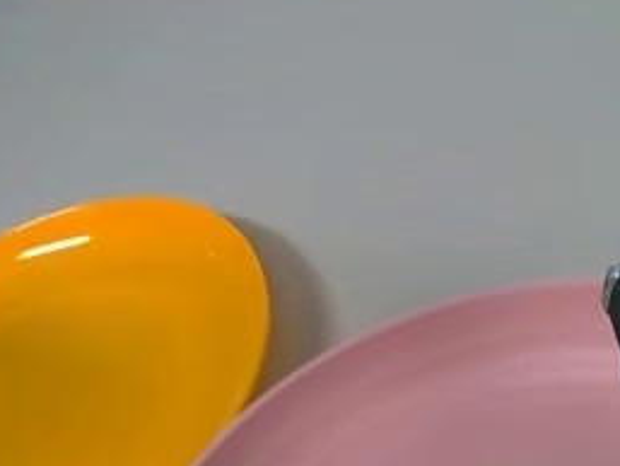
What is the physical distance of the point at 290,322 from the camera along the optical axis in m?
0.31

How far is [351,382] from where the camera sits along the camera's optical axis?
258mm

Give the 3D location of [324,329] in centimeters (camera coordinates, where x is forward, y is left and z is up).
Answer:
(29.9, -0.4, -3.0)

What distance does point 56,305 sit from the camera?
363 millimetres

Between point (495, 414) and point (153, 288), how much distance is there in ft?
0.49

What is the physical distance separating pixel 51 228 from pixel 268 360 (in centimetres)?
13.4

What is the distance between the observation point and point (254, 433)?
0.827ft

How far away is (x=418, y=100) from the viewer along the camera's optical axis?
0.39 metres

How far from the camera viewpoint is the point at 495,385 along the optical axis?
0.809ft

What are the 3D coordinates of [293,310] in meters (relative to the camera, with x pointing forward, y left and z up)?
(0.314, 0.006, -0.025)

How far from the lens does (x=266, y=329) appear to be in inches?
11.49

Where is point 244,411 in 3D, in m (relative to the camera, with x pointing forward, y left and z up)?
(0.254, 0.018, -0.048)

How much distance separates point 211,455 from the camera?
244 mm

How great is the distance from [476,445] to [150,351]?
128mm

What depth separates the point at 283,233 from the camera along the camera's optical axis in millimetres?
350
